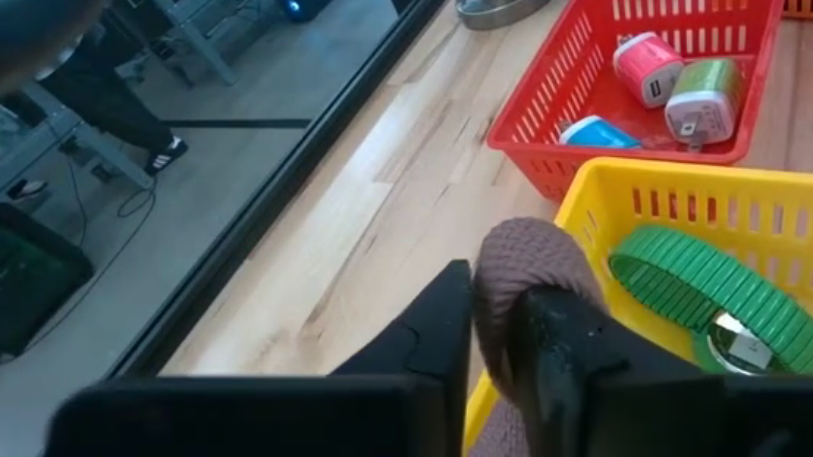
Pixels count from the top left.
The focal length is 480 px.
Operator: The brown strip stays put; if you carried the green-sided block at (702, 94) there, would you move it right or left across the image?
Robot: Left.
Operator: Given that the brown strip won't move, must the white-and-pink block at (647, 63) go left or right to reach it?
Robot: Left.
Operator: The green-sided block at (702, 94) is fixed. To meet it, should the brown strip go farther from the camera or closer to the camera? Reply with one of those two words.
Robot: Farther.
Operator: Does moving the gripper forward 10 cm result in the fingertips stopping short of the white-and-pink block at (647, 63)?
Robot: Yes.
